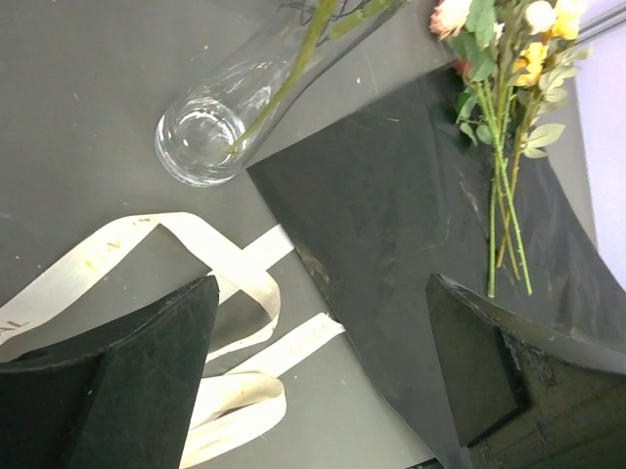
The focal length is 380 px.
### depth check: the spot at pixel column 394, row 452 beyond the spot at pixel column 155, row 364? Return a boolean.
True

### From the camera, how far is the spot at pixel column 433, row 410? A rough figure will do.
I'd estimate 16 inches.

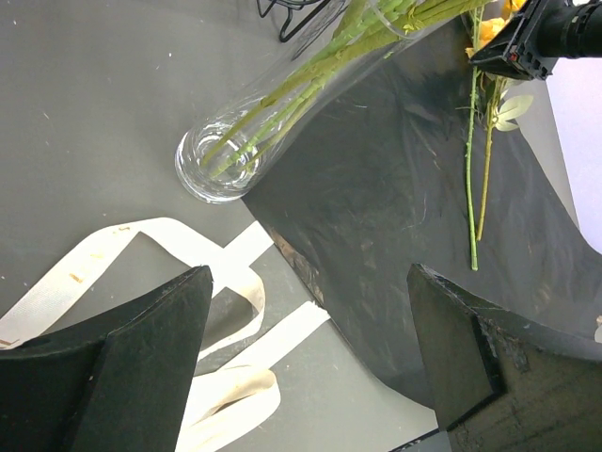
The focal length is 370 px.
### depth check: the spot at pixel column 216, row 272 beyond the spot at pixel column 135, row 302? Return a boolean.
True

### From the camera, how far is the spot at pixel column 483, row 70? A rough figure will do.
I'd estimate 21 inches.

